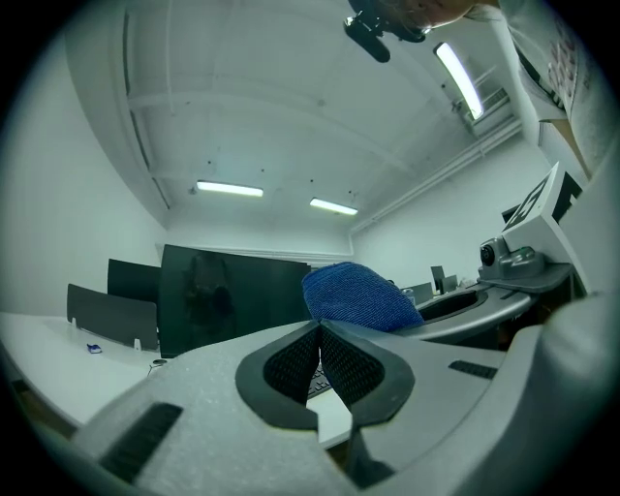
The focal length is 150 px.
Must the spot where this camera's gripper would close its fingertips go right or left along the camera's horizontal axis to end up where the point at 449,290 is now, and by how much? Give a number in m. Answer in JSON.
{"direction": "right", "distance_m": 1.912}

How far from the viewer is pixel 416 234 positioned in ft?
9.07

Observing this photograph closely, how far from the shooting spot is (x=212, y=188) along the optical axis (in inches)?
85.02

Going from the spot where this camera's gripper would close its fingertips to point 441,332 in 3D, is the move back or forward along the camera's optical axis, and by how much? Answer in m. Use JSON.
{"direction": "back", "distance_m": 0.053}

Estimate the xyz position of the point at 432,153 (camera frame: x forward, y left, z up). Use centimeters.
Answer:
(221.1, -241.6, 194.5)

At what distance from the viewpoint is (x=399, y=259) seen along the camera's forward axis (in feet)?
10.06

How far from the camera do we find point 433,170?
228.3 cm

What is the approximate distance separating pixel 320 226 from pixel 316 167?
177.5cm

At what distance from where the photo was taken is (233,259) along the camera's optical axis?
49.2 cm

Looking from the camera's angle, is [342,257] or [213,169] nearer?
[213,169]

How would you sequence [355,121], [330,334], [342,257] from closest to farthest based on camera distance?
[330,334] → [355,121] → [342,257]

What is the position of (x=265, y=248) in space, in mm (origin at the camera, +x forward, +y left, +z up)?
(3463, 1190, -12)

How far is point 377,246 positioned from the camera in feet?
11.89

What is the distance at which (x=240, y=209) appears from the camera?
3429 millimetres

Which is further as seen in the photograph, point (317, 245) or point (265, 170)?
point (317, 245)

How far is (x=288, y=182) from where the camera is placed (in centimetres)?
303.2

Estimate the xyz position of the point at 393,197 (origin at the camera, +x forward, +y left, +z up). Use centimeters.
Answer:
(321.7, -192.3, 124.2)

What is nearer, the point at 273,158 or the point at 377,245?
the point at 273,158

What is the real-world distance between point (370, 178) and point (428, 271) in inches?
92.37

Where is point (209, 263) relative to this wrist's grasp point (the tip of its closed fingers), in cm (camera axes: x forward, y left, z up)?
(32.3, 36.3, -0.1)

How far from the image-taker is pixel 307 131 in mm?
1998

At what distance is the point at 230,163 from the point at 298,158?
1336 mm

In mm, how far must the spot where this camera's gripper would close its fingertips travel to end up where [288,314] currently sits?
539

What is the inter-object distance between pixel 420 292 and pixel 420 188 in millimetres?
2266

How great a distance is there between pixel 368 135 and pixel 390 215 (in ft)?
6.37

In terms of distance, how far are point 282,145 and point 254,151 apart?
521 mm

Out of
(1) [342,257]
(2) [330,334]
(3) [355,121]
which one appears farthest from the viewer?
(1) [342,257]
